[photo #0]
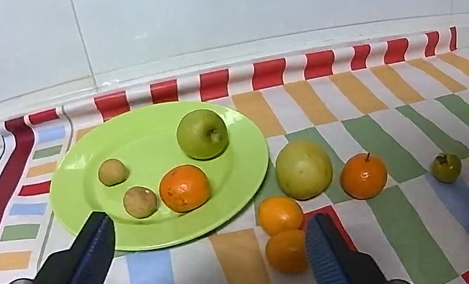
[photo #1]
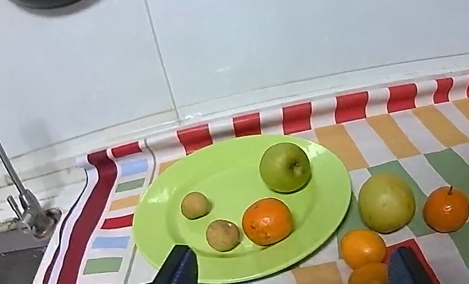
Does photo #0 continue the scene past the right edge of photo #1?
yes
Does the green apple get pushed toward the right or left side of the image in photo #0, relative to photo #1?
left
